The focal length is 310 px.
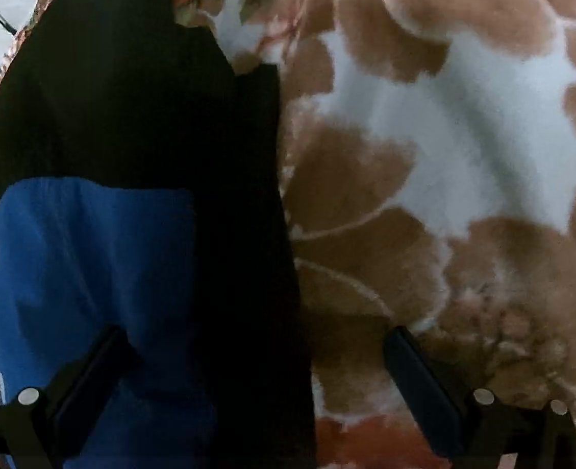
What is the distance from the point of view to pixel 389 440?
0.100 m

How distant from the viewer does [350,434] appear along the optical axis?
107 mm

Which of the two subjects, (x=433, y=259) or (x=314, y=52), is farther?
(x=314, y=52)

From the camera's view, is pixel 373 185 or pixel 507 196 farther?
pixel 373 185

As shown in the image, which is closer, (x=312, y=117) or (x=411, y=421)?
(x=411, y=421)

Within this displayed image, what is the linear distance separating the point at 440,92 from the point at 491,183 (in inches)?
1.57

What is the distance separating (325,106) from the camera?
126mm

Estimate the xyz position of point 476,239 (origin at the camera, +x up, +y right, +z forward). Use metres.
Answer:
(-0.001, 0.066, 0.096)

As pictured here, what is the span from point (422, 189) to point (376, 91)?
0.148ft

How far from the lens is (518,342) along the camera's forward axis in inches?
3.30

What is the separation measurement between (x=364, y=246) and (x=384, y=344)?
0.037 metres

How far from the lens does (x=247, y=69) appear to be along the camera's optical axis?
149 mm

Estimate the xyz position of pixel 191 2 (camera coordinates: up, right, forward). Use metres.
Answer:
(0.181, -0.070, 0.186)

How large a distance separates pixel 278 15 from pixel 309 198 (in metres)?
0.106

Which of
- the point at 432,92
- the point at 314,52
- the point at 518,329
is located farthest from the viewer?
the point at 314,52

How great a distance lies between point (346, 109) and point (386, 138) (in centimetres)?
2.2

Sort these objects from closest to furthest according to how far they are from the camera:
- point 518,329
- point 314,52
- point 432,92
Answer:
point 518,329 → point 432,92 → point 314,52

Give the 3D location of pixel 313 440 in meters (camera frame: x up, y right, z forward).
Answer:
(-0.087, 0.013, 0.113)

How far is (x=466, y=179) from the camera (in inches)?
3.88

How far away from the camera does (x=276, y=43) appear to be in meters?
0.140

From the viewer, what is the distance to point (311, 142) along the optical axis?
12.9 centimetres

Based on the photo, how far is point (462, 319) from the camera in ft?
0.312

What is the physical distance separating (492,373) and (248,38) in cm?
19.5
